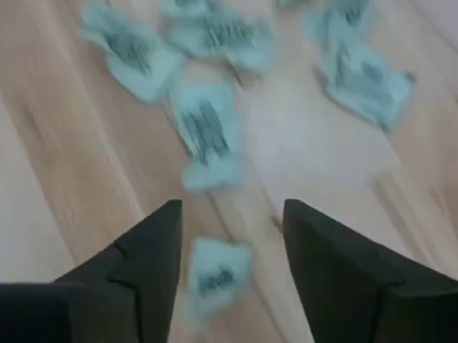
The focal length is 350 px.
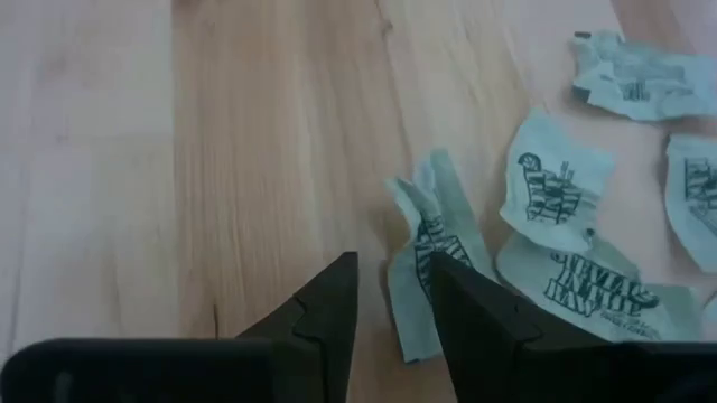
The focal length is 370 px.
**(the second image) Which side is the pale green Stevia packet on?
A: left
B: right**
B

